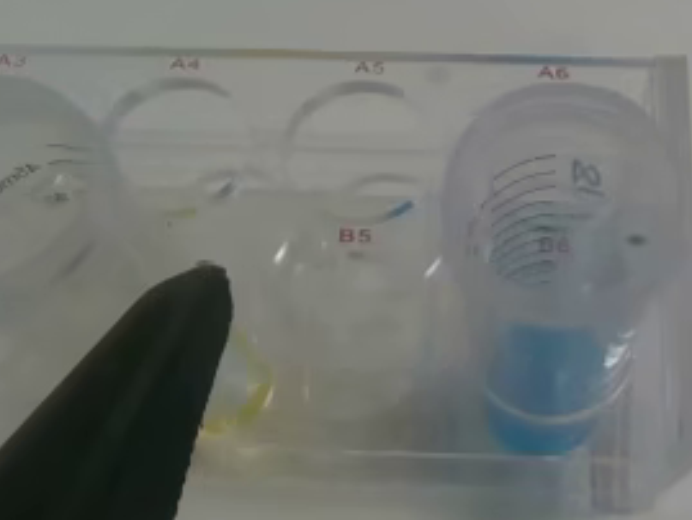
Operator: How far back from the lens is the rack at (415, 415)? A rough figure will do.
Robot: ~21 centimetres.
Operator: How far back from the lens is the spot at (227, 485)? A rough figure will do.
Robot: ~21 centimetres.
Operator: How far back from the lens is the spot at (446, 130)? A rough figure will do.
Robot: ~24 centimetres.
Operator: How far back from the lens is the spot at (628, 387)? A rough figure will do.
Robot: ~21 centimetres.
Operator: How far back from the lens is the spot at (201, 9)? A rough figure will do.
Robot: ~27 centimetres.
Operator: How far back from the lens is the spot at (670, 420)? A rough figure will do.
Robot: ~20 centimetres.
